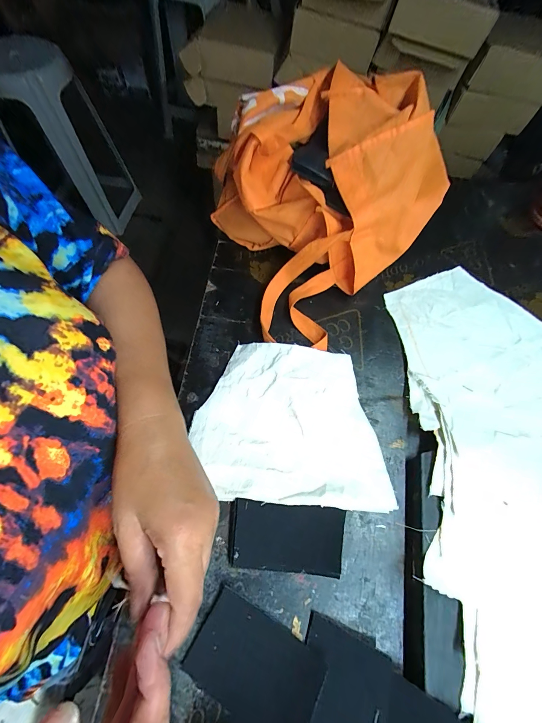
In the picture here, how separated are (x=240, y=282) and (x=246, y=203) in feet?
0.32

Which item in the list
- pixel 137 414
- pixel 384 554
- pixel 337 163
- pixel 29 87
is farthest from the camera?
pixel 29 87

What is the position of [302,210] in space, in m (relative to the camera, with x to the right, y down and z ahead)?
(0.038, -0.184, 0.361)

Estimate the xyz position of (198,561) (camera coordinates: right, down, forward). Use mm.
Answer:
(-46, 128, 189)

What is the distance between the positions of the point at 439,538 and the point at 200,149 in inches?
48.19

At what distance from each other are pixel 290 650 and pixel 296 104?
0.59 m

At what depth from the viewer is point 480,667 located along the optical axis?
0.782 feet

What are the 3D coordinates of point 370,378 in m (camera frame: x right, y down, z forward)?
(0.125, 0.022, 0.370)

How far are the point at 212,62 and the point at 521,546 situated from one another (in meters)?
1.26

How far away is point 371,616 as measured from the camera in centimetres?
27.1

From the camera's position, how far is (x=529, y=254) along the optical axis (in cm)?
48.6

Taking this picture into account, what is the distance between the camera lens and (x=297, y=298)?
38.9cm

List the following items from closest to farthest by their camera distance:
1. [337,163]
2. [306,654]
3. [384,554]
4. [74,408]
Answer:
[74,408], [306,654], [384,554], [337,163]

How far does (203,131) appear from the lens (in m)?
0.96

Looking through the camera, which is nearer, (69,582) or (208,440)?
(69,582)

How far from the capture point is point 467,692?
23.3cm

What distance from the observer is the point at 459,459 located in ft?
0.99

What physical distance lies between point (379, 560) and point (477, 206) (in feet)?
1.93

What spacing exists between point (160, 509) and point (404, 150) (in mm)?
413

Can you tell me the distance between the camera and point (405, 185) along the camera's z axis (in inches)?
13.23

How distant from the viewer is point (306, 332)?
38.6 cm

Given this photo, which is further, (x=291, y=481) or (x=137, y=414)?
(x=291, y=481)

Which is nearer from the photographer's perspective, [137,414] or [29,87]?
[137,414]
